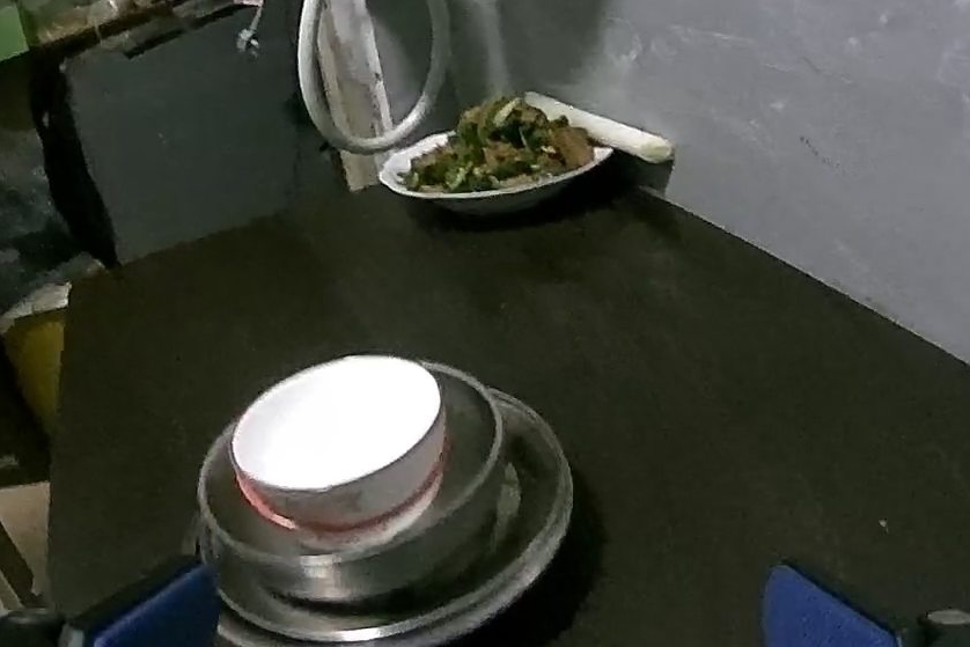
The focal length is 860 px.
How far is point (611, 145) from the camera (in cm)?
65.2
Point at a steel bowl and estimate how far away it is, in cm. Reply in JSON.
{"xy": [239, 538], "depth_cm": 30.0}
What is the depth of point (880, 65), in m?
0.40
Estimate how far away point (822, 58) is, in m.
0.44
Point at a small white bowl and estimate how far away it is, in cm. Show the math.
Location: (336, 455)
Edge pixels: (238, 480), (445, 425)
Apparent size = √((445 - 238)² + (480 - 425)²) = 214 px
Physical size ≈ 8.0 cm
Distance from the camera = focal length · physical size / apparent size = 860 · 8.0 / 214 = 32.1 cm
